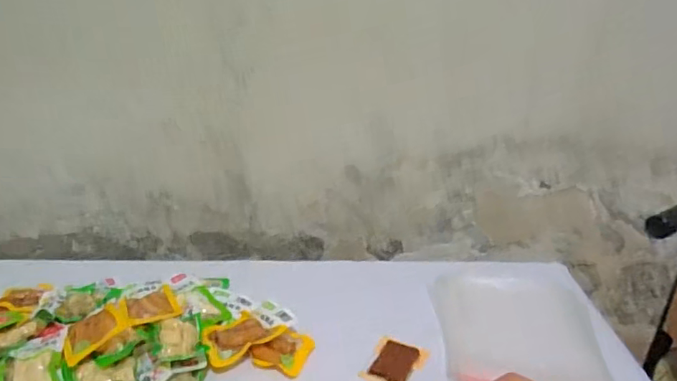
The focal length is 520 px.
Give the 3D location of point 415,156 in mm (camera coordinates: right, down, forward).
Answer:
(144, -64, 1032)

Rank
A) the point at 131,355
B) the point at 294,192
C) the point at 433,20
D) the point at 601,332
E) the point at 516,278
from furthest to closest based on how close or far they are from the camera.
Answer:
the point at 294,192, the point at 433,20, the point at 516,278, the point at 601,332, the point at 131,355

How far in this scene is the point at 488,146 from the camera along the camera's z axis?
1.018m

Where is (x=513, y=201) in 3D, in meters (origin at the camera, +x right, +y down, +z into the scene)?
(0.337, 0.023, 1.062)

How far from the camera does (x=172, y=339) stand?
64.4 centimetres

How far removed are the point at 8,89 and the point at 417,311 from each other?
0.904 m

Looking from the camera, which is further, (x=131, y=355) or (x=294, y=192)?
(x=294, y=192)

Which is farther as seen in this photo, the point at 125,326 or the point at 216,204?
the point at 216,204

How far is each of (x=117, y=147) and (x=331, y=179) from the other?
1.449ft

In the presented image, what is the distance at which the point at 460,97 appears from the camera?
0.985 metres

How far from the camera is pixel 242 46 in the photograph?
0.944 metres

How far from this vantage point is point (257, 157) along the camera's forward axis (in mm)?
1024

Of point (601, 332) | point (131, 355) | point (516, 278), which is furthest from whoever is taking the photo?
point (516, 278)

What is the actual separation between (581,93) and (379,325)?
1.789 ft

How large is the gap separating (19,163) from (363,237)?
74.5cm

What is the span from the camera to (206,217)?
42.08 inches

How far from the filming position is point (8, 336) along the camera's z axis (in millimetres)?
651

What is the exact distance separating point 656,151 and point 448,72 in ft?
1.306

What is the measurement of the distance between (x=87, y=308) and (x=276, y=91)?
51.2 centimetres

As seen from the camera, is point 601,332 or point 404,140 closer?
point 601,332

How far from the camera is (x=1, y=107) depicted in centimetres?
100.8

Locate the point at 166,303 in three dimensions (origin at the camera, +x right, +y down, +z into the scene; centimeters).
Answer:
(-25.7, 16.8, 73.7)

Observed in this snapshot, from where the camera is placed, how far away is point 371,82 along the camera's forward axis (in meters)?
0.983
